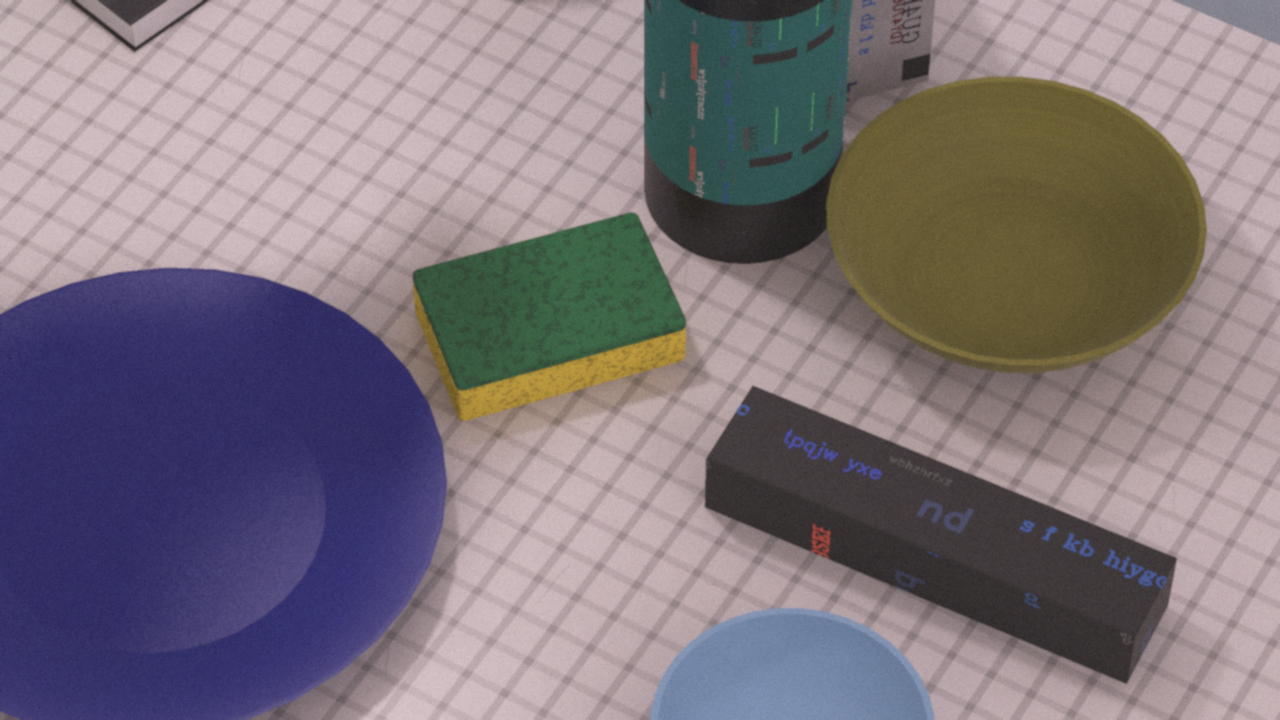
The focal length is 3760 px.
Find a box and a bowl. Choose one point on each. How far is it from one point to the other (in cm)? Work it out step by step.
Box: at (939, 533), depth ≈ 152.4 cm
Bowl: at (1016, 223), depth ≈ 166.7 cm
Difference across the image ≈ 13.9 cm
Depth difference = 166.7 − 152.4 = 14.3 cm
Straight-line distance = √(difference across the image² + depth difference²) = √(13.9² + 14.3²) = 19.9 cm
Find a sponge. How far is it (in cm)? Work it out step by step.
Location: (549, 315)
Opposite edges: (430, 348), (668, 282)
Size in the image = √((668 − 430)² + (348 − 282)²) = 247 px
True size ≈ 10.6 cm
Depth = focal length × true size ÷ size in the image = 3760 × 10.6 ÷ 247 = 161.4 cm
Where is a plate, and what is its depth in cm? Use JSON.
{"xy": [201, 496], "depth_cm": 157.5}
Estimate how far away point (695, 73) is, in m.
1.57
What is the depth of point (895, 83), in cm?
171.9
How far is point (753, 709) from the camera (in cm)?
150.9
